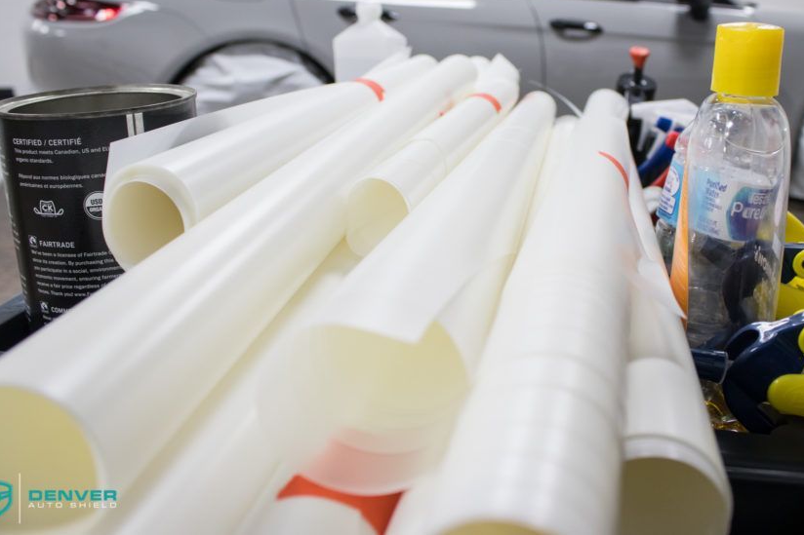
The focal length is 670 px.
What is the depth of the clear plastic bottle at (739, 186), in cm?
63.4
